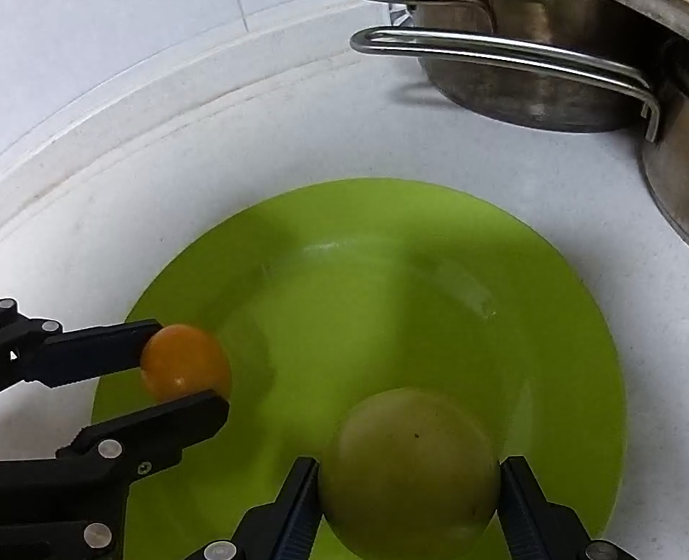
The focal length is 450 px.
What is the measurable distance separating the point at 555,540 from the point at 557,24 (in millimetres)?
236

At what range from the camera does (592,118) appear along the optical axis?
0.237m

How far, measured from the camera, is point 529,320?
162 millimetres

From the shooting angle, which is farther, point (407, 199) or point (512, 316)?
point (407, 199)

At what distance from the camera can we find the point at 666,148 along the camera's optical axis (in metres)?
0.175

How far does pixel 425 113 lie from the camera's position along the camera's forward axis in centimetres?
28.6

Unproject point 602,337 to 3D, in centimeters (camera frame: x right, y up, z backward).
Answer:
(9.4, -1.9, -14.2)

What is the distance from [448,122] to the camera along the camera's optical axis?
275 mm

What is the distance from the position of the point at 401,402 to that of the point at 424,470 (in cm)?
1.8

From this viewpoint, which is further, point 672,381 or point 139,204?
point 139,204

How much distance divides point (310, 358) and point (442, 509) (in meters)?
0.105

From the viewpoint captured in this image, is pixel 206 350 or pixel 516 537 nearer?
pixel 516 537

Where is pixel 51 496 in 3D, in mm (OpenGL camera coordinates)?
(-73, -47, -81)

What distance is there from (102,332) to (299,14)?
0.319m

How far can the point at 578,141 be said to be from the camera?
0.243 m

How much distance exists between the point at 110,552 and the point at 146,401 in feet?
0.358

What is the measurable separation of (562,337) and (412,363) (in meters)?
0.059

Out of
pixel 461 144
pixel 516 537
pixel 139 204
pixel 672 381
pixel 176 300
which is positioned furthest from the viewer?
pixel 139 204

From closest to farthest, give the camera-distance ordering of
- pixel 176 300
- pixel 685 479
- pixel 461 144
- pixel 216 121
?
pixel 685 479 < pixel 176 300 < pixel 461 144 < pixel 216 121

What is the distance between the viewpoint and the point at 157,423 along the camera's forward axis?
0.119 m

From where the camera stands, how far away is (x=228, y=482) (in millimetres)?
157

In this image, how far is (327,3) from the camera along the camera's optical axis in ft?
1.117

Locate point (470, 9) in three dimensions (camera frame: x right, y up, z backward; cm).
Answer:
(6.2, 15.2, -20.6)
